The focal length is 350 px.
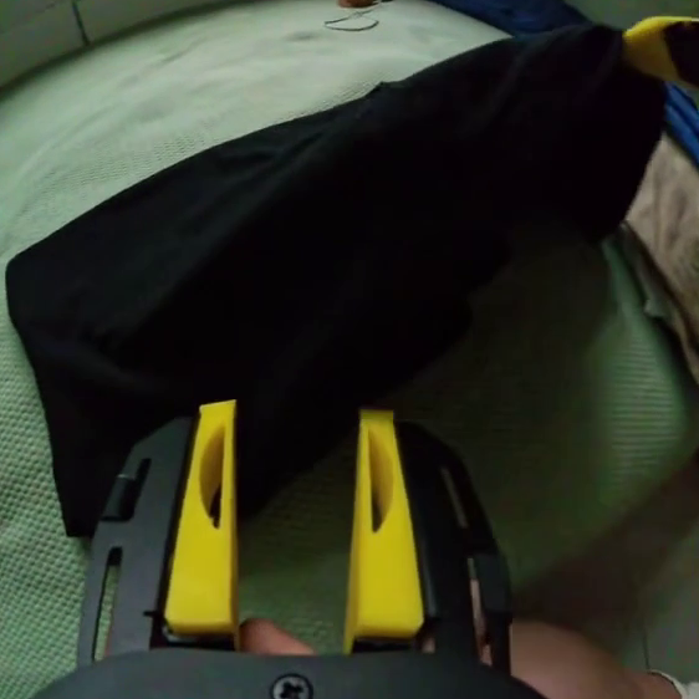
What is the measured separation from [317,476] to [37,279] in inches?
16.03

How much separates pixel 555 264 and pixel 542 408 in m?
0.198

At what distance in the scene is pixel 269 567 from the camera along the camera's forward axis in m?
0.236

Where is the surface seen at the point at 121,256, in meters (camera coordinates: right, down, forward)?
(-0.247, -0.116, 0.337)

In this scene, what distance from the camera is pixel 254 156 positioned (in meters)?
0.412

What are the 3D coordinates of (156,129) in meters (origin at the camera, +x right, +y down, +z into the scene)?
(-0.291, -0.377, 0.467)

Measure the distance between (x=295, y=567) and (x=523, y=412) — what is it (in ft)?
0.839

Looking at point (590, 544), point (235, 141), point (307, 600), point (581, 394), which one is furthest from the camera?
point (235, 141)

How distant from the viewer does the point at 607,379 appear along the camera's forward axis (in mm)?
352

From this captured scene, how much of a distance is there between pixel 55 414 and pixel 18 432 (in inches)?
2.37

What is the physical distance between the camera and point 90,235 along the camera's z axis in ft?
1.149

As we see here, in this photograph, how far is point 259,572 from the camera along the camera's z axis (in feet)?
0.764

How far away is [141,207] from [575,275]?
543 millimetres

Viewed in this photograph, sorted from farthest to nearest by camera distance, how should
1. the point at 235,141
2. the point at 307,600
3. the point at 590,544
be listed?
the point at 235,141
the point at 590,544
the point at 307,600

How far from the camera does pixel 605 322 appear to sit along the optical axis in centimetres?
38.6

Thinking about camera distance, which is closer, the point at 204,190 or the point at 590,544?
the point at 590,544

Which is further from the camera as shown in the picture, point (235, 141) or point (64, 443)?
point (235, 141)

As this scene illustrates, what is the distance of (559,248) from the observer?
424 millimetres

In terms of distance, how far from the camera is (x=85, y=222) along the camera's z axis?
359 millimetres

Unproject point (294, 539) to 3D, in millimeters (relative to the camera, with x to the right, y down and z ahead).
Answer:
(-42, 150, 249)

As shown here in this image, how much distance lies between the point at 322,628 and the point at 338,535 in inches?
3.13

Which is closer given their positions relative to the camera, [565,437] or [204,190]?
[565,437]

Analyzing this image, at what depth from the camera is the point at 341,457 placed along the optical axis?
280mm
